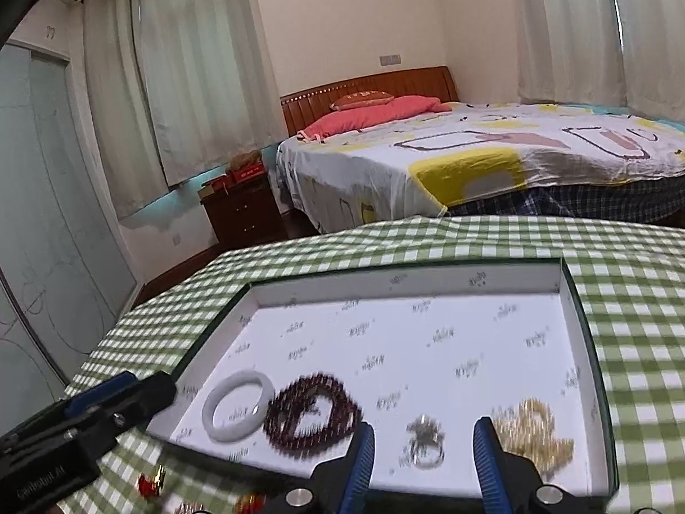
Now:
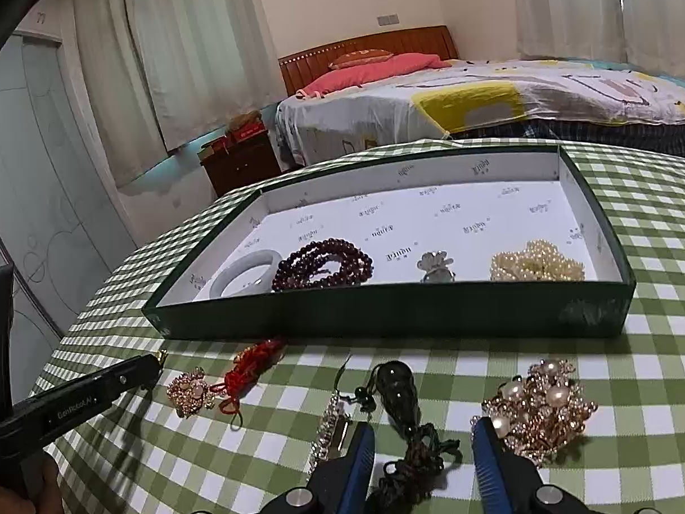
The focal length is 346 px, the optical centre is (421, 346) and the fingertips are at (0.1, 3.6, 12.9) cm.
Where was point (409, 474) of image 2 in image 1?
out of view
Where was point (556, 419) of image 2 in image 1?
out of view
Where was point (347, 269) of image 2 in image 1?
[336, 420]
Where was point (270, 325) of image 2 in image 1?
[265, 479]
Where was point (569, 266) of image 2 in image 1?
[558, 448]
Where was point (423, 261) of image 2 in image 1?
[411, 427]
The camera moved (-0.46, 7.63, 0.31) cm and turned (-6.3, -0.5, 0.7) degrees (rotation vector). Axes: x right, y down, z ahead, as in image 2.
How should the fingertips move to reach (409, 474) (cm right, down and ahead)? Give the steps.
Match in image 1: out of view, so can't triangulate
Estimated depth ≈ 11.9 cm
Right of the camera ≈ -0.4 cm
Down from the camera ≈ 4.6 cm
Offset = (right, down, depth) - fingertips = (-0.4, 4.6, 11.9) - (0.1, 3.6, 12.9) = (-0.5, 1.0, -1.0) cm
Between the fingers? yes
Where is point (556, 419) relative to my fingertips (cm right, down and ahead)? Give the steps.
Match in image 1: out of view, so can't triangulate
Estimated depth ≈ 12.1 cm
Right of the camera ≈ 5.1 cm
Down from the camera ≈ 2.7 cm
Offset = (right, down, depth) - fingertips = (5.1, 2.7, 12.1) - (0.1, 3.6, 12.9) = (5.0, -0.9, -0.8) cm
Between the fingers? maybe
